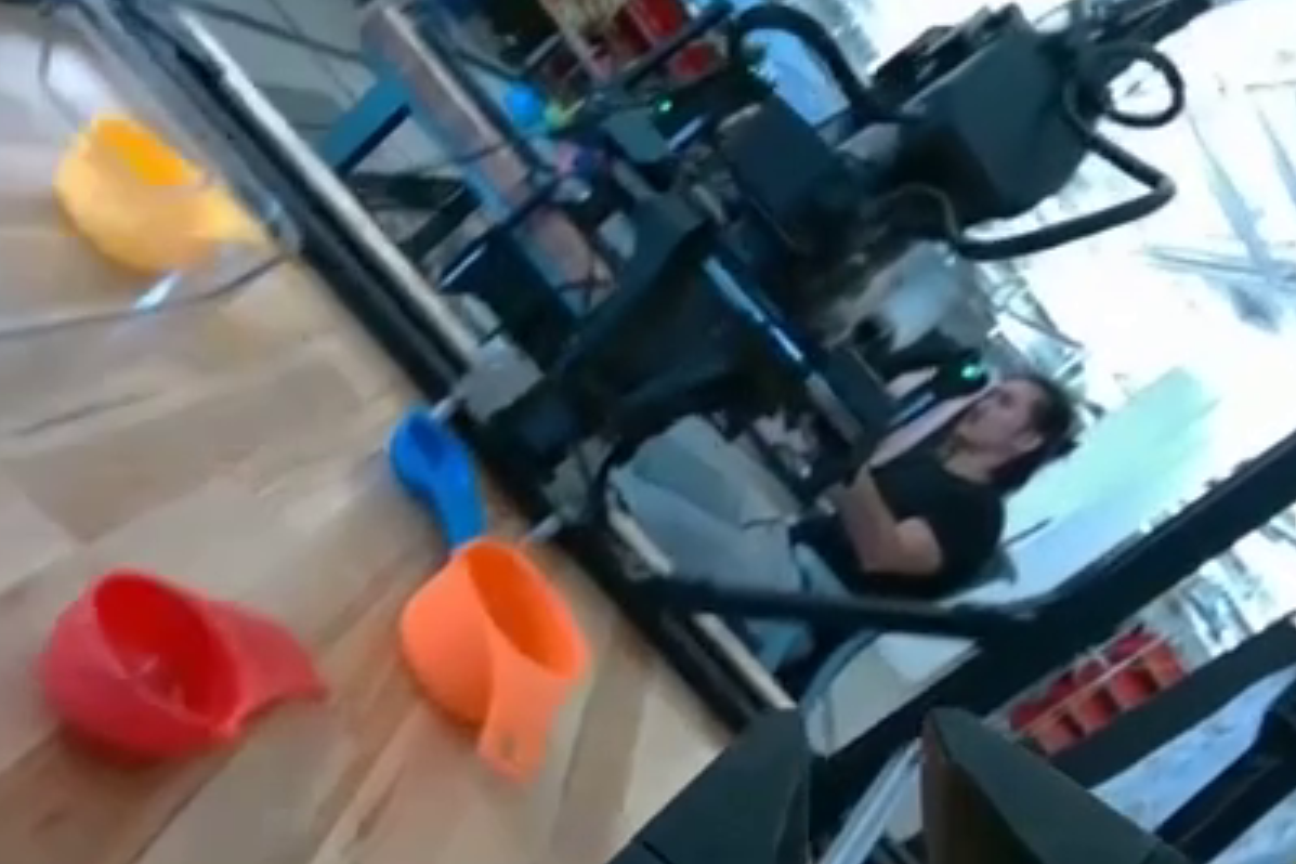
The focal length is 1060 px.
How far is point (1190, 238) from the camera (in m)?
4.75
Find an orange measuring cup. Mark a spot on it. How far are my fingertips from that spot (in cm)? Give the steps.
Where the fingertips would meet: at (877, 761), depth ~ 11.0 cm
Orange measuring cup: at (488, 628), depth ~ 48.1 cm
Forward = object depth - fingertip depth = 48.1 - 11.0 = 37.1 cm
Right of the fingertips ~ -14.3 cm
Down from the fingertips ~ 0.4 cm
Total distance = sqrt(forward**2 + right**2 + down**2) = sqrt(37.1**2 + (-14.3)**2 + 0.4**2) = 39.8 cm
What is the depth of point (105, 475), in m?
0.41
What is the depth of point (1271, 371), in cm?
457.1
